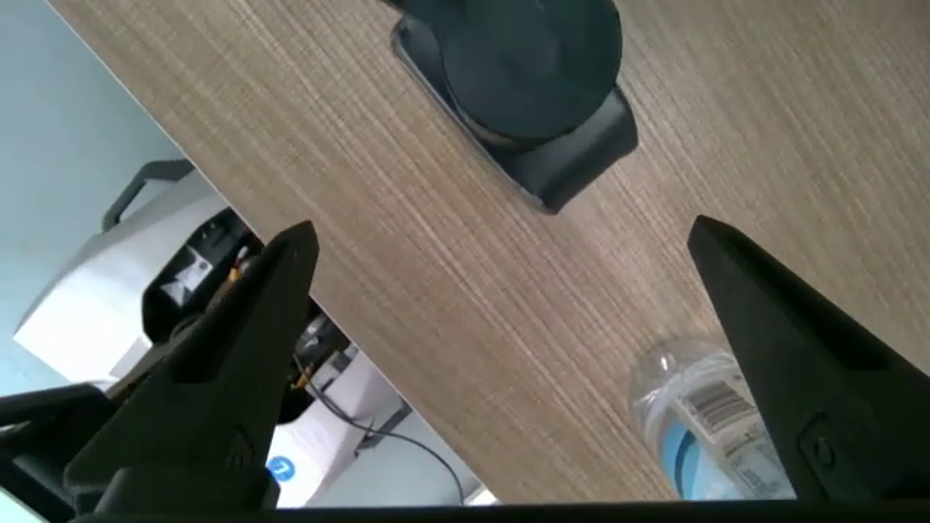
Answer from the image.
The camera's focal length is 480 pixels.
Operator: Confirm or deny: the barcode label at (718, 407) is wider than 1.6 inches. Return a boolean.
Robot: false
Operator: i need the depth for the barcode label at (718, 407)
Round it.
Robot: It's roughly 7 inches from the lens.
